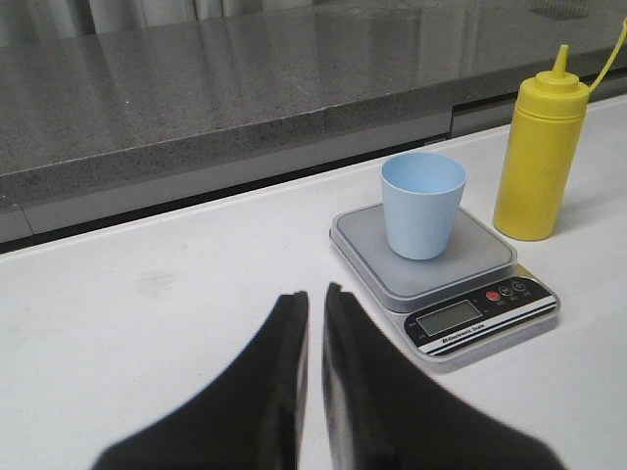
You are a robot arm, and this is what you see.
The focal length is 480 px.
> A crop window is centered on the cup. To re-center it on the bottle at pixel column 552, row 103, which way should it slide, right or left? Answer in JSON.
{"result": "right"}
> Were the cup exchanged with an item placed at the very middle of the picture, in which direction, right or left, would the item be carried? Answer in JSON.
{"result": "right"}
> If the scale at pixel column 458, row 301 were knocked straight sideways toward the closer of the photo's left and right edges, which edge would it head for, right or left? Answer in JSON.
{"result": "right"}
> If you stood in front of the camera, facing it, which way, left or right, would you turn your head to look straight at the bottle at pixel column 552, row 103? Answer in JSON.
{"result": "left"}
> Tearing strips off a print of this image starting at its top, which of the cup or the bottle at pixel column 552, row 103 is torn away first? Answer in JSON.
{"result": "the bottle"}
